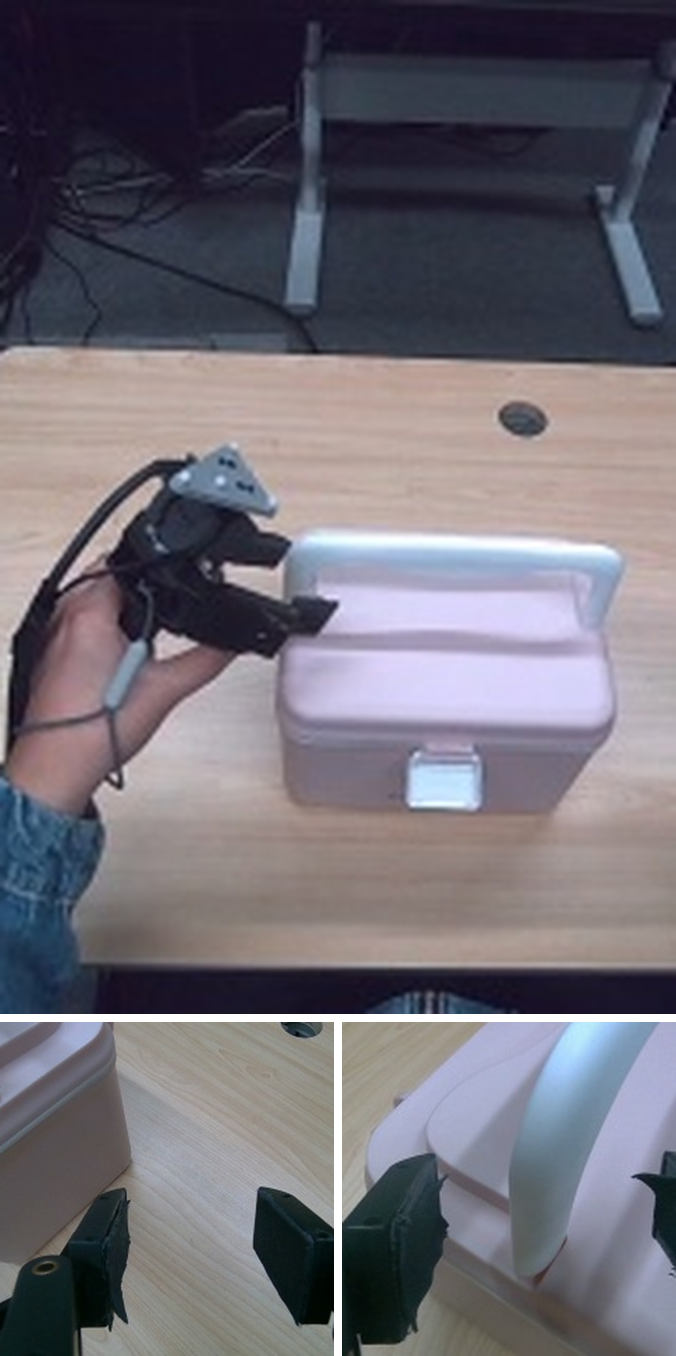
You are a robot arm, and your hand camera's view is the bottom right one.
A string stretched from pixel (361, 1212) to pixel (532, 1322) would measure 8.5 cm.
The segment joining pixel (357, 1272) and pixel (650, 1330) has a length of 9.7 cm.
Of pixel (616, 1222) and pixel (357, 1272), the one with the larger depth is pixel (616, 1222).
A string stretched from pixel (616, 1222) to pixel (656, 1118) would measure 6.0 cm.
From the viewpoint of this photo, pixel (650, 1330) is 13.2 cm away.
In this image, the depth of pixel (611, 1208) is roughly 15.5 cm.
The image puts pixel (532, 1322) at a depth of 14.4 cm.
